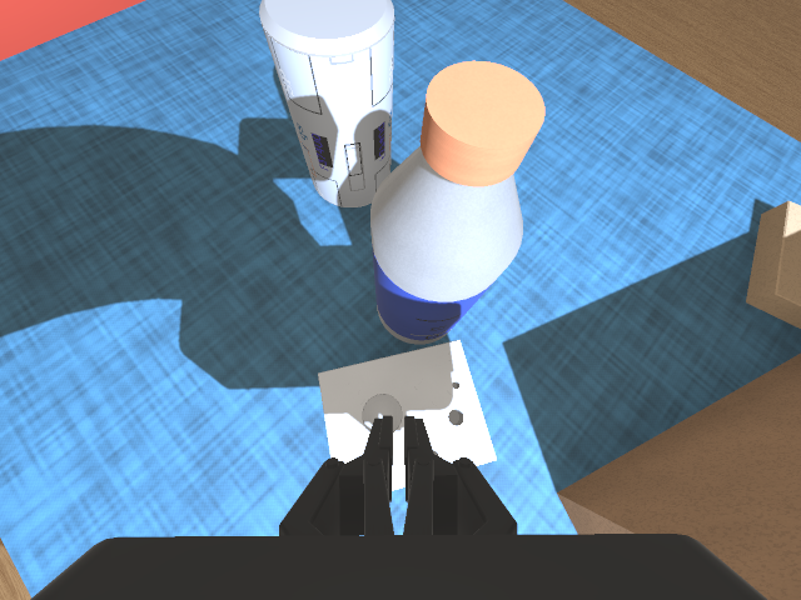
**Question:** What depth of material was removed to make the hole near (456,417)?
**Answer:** 0.4 inches.

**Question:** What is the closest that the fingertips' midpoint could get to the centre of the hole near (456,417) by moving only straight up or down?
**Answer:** 1.4 inches.

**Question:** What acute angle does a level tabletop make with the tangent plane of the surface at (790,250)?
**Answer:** 1 degree.

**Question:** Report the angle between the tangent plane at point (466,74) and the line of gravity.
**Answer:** 90 degrees.

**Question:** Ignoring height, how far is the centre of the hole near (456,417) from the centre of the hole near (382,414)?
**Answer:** 1.7 inches.

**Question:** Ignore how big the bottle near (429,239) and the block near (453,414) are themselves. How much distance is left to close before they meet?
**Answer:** 0.2 inches.

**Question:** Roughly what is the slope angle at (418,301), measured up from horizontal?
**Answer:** 90 degrees.

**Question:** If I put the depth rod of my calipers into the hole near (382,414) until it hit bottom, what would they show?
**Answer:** 0.2 inches.

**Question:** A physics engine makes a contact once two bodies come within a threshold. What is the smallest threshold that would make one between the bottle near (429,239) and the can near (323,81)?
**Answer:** 2.4 inches.

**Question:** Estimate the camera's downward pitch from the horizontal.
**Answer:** 71 degrees.

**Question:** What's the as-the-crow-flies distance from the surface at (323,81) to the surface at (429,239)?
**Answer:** 4.4 inches.

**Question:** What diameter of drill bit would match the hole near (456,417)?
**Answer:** 0.4 inches.

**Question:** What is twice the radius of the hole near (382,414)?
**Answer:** 0.9 inches.

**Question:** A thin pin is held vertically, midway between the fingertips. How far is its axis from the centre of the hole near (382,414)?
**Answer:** 0.5 inches.

